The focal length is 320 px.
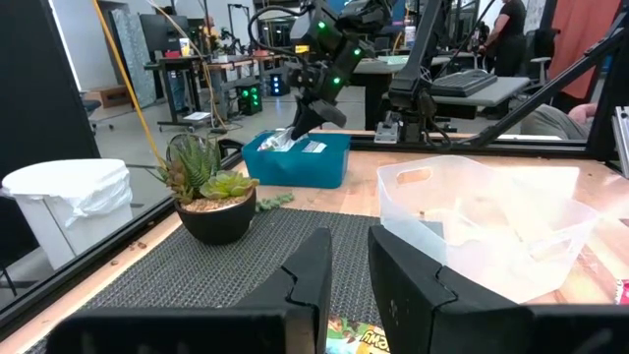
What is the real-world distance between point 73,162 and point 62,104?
758 mm

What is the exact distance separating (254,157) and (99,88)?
5.206 metres

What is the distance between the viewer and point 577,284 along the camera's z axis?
0.321 m

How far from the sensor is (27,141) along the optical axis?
1770mm

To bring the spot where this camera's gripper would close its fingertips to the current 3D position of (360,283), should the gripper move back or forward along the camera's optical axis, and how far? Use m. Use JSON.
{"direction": "forward", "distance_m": 0.225}

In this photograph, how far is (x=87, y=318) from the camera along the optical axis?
0.114 ft

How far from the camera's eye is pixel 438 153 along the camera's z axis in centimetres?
70.2

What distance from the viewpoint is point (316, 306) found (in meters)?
0.060

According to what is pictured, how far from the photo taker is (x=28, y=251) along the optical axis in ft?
5.943

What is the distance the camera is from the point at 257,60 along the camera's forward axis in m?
4.892

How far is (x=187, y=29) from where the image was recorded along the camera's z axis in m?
4.032

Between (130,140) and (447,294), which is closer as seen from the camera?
(447,294)

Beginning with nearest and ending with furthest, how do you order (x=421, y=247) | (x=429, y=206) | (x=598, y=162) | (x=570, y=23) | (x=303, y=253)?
(x=303, y=253) → (x=421, y=247) → (x=429, y=206) → (x=598, y=162) → (x=570, y=23)

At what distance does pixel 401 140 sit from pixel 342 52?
266mm

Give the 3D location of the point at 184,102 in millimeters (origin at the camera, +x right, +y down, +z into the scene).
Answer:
(-1874, -1091, 4468)

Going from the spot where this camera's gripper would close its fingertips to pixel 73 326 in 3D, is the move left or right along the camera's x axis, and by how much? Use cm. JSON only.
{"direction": "left", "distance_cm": 3.7}

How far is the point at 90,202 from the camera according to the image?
1272 millimetres

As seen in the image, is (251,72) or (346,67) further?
(251,72)

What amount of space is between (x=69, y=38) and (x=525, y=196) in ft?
17.916

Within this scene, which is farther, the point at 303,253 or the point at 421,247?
the point at 421,247

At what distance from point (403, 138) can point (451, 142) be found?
0.103 m

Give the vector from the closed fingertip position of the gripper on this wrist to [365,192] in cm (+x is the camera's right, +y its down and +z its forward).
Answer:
(7.0, 0.1, 42.8)

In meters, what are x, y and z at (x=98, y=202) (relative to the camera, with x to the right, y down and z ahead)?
(-0.900, 0.090, 1.299)

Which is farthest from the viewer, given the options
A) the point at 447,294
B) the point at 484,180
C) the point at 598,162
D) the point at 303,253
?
the point at 598,162

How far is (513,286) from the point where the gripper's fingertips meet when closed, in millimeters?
265

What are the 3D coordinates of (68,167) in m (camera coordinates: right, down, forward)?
(-1.129, -0.057, 1.428)

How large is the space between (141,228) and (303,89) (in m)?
0.339
